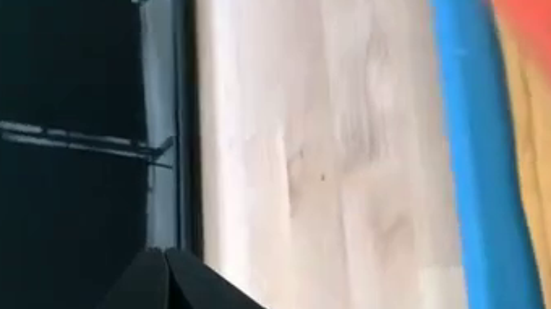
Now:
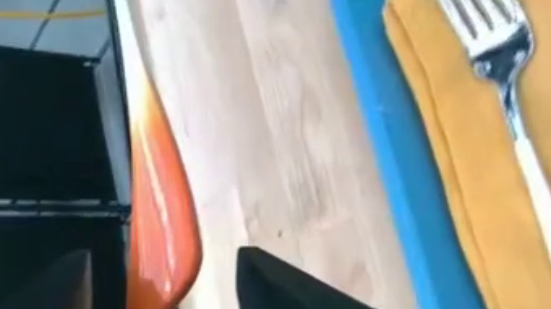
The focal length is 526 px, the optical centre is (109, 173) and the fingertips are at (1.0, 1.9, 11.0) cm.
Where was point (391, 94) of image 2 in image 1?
[473, 39]
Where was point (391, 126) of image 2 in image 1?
[467, 72]
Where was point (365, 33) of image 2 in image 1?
out of view
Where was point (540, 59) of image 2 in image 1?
out of view
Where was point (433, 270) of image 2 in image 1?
[486, 232]
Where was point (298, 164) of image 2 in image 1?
[354, 106]
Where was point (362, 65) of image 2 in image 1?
[447, 8]
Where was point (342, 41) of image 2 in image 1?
out of view
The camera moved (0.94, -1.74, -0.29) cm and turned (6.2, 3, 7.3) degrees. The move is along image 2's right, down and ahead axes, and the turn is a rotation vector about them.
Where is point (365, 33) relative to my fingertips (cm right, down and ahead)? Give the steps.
Match in image 1: out of view, so can't triangulate
Depth ≈ 27.8 cm
Right of the camera = (x - centre x) * depth / focal length = (365 - 109) * 27.8 / 526 = 13.5 cm
Down from the camera = (y - centre y) * depth / focal length = (33 - 173) * 27.8 / 526 = -7.4 cm
Offset = (right, down, depth) - fingertips = (13.5, -7.4, 27.8) - (1.0, 1.9, 11.0) = (12.5, -9.3, 16.8) cm
Would closing now pinch that exact spot? no
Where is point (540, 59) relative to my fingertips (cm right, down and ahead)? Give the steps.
Match in image 1: out of view, so can't triangulate
Depth ≈ 20.9 cm
Right of the camera ≈ 17.4 cm
Down from the camera ≈ -4.6 cm
Offset = (right, down, depth) - fingertips = (17.4, -4.6, 20.9) - (1.0, 1.9, 11.0) = (16.4, -6.5, 9.9) cm
Would closing now pinch that exact spot? no
